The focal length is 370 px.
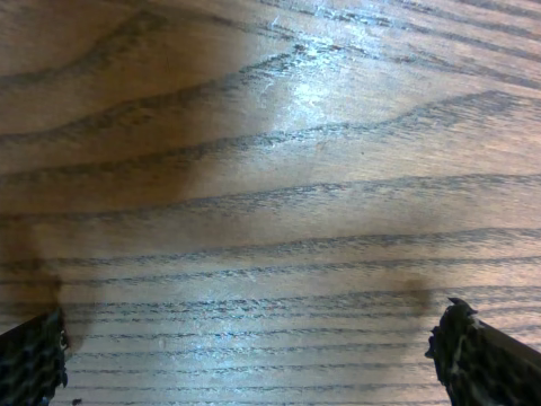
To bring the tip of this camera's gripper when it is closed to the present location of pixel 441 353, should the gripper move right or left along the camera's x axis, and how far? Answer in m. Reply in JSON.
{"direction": "right", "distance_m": 0.052}

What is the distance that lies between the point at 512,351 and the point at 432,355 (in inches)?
1.07

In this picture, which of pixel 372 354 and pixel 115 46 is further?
pixel 372 354

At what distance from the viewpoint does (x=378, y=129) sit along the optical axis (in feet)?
0.29

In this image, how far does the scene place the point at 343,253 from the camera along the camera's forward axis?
0.326 feet

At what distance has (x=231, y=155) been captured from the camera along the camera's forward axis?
0.283 ft

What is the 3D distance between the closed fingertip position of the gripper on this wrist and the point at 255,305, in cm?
1.0

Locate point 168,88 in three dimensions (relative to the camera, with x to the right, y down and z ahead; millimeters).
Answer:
(-23, -25, 79)

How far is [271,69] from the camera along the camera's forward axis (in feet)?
0.27

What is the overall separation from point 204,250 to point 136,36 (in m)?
0.05

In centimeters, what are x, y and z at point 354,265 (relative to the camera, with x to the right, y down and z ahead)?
(2.2, 1.7, 10.1)

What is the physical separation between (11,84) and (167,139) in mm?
35

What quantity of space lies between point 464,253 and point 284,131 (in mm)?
62

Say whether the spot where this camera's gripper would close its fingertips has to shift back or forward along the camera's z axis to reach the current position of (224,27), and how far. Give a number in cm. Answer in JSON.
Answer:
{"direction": "back", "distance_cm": 1.7}

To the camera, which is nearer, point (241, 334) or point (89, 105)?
point (89, 105)

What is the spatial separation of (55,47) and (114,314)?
2.59 inches

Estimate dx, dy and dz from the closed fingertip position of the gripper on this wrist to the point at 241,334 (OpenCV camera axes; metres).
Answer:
(0.001, 0.003, 0.007)

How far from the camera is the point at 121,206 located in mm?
85

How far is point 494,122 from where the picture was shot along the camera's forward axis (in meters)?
0.09

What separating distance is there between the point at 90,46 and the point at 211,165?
0.118 feet

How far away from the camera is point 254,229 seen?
93 mm

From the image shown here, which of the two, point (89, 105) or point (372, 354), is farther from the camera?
point (372, 354)

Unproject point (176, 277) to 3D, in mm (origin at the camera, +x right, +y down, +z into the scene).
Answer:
(-25, 20, 94)

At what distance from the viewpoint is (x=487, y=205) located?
4.00 inches

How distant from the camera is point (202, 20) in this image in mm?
76
